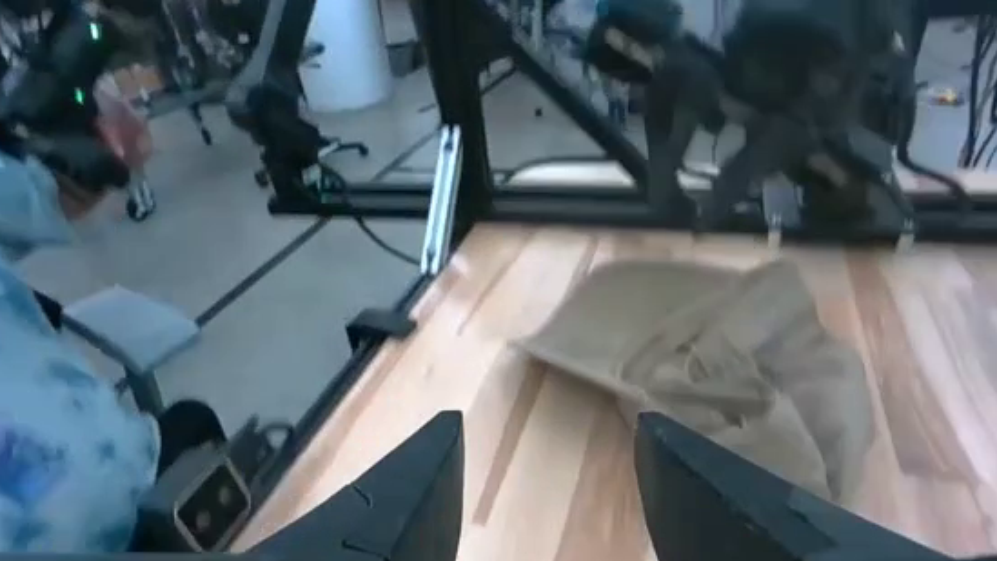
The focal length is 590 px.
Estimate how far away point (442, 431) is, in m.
0.09
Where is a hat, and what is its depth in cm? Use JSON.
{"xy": [730, 364], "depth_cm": 38.0}
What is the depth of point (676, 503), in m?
0.09
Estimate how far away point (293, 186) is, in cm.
72.7
